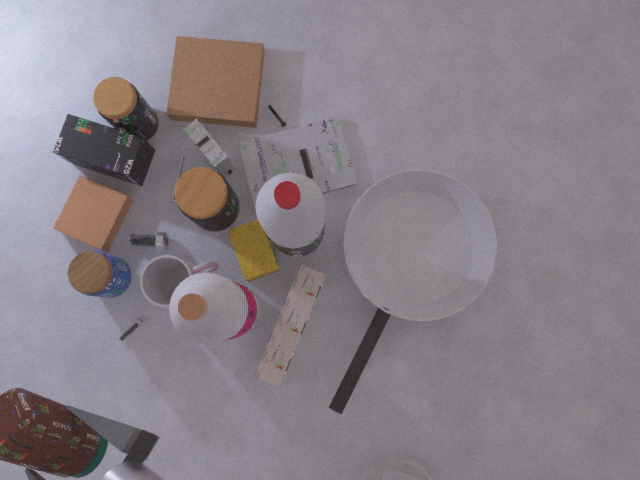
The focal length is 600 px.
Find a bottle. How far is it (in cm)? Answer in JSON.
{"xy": [212, 309], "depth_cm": 69.6}
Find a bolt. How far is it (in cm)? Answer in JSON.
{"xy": [151, 240], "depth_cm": 96.7}
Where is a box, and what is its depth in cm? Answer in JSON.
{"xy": [209, 148], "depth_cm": 92.3}
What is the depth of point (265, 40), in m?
1.03
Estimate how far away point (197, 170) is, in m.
0.88
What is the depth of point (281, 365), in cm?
92.7
